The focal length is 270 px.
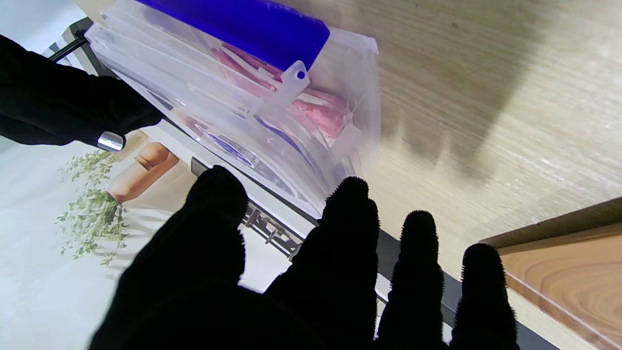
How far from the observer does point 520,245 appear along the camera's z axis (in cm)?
18.3

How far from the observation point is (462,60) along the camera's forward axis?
10.7 centimetres

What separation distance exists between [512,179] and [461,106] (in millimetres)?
52

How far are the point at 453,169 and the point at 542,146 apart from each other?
0.177 feet

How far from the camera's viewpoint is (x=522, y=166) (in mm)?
129

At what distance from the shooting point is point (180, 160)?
0.59 metres

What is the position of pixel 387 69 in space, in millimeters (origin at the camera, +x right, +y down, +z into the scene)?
(36, -54, 136)

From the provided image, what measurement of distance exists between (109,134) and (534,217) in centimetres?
30.1

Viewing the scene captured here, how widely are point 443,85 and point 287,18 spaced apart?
8.7 centimetres

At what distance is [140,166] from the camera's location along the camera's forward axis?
58.7cm

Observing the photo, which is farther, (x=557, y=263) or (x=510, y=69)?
(x=557, y=263)

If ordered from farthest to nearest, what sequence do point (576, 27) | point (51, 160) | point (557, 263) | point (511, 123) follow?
point (51, 160)
point (557, 263)
point (511, 123)
point (576, 27)

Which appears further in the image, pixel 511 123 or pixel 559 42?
pixel 511 123

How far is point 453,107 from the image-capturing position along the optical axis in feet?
0.42

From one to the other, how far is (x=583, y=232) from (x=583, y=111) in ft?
0.27

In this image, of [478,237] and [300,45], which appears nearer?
[300,45]

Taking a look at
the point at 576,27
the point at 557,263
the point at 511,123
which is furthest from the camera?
the point at 557,263

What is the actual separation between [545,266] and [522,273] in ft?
0.10

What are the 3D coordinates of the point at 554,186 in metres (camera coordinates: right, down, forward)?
(0.114, 0.005, 0.126)

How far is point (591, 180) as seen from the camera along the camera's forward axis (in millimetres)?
110

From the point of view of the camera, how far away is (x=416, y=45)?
0.376 feet

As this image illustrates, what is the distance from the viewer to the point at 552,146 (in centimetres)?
11.0

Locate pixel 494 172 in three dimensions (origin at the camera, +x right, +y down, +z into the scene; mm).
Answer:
(97, -2, 144)
